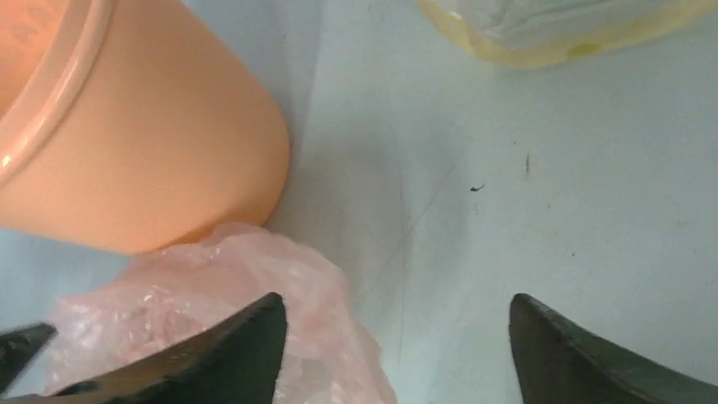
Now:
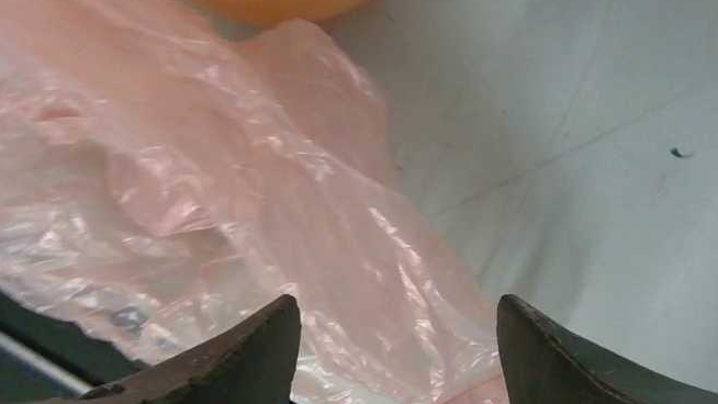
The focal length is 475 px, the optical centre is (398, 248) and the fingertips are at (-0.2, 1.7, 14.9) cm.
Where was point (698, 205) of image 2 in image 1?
[506, 208]
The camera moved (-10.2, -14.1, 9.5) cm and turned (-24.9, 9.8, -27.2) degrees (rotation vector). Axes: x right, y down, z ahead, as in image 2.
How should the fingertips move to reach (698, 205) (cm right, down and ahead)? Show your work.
In image 1: (506, 208)
Lens distortion: small
Without the rotation = (506, 208) rotated by (24.9, -9.8, 27.2) degrees = (491, 33)
Shift in x = 491 − 698 = -207 px
Pixels from centre = 491 − 398 = 93 px
Depth = (focal length × move right − pixels from centre × move ahead) ÷ shift = (475 × (-10.2) − 93 × 9.5) ÷ (-207) = (-4845 − 883.5) ÷ (-207) = -5728.5 ÷ (-207) = 27.7 cm
Right of the camera ≈ 17.8 cm
Down from the camera ≈ -2.5 cm
Offset = (right, down, depth) − fingertips = (17.8, -2.5, 27.7) − (-0.2, 1.7, 14.9) = (18.0, -4.2, 12.8) cm
Between the fingers? no
